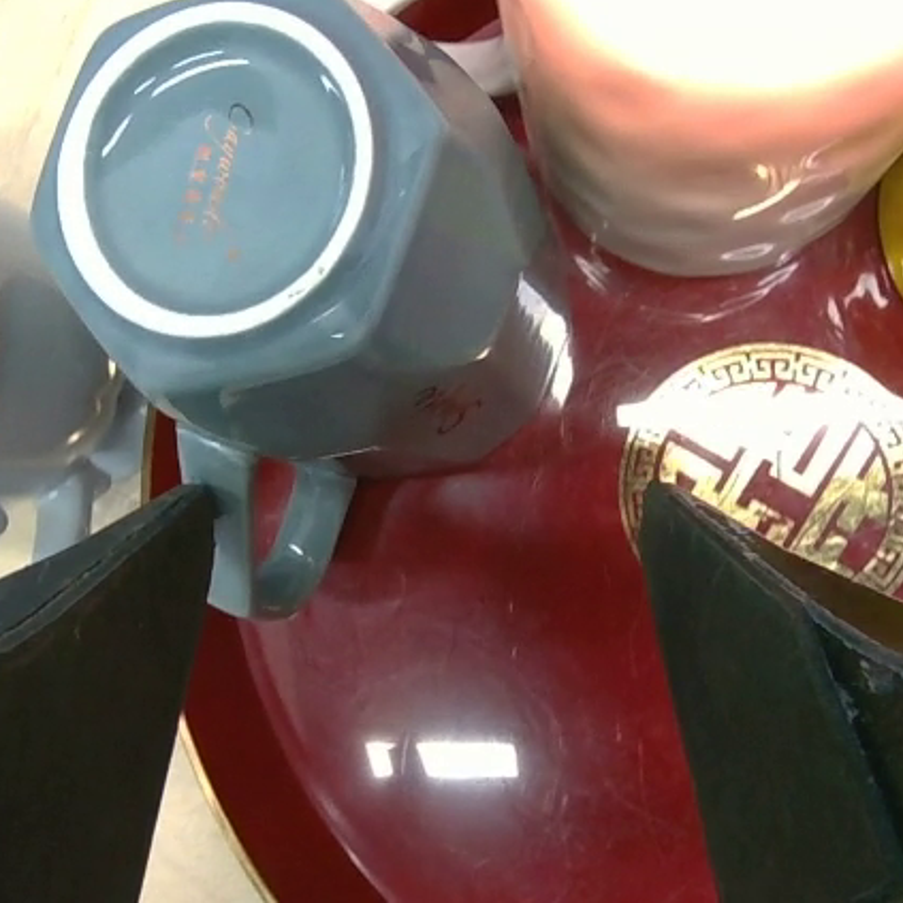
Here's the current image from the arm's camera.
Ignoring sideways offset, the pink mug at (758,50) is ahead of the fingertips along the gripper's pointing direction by 35 mm.
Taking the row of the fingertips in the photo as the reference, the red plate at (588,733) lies below it.
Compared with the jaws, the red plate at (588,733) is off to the right.
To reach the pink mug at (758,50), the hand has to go right.
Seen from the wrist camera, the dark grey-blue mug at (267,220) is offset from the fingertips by 20 mm to the left.
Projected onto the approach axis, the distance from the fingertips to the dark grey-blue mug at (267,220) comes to 8 mm.
